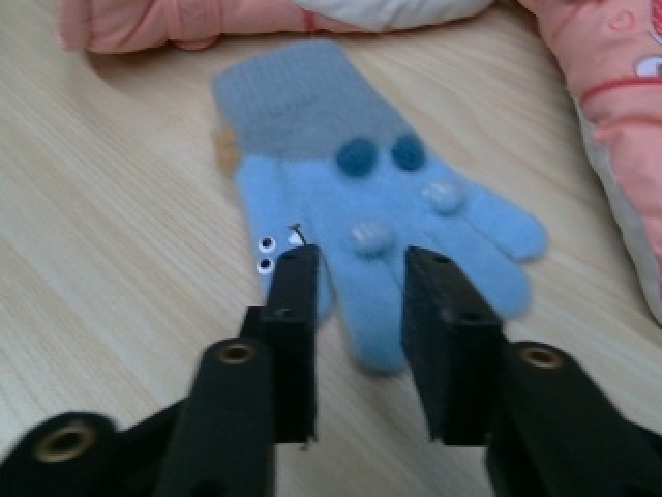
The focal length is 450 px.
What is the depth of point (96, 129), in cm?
18.0
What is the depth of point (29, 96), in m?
0.191
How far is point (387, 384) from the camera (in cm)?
12.9
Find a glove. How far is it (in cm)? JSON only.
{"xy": [344, 185], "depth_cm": 15.6}
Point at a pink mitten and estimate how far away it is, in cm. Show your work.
Location: (104, 25)
Edges: (58, 26), (420, 26)
Apparent size = 420 - 58 = 362 px
Real size ≈ 14.5 cm
Depth = focal length * real size / apparent size = 450 * 14.5 / 362 = 18.0 cm
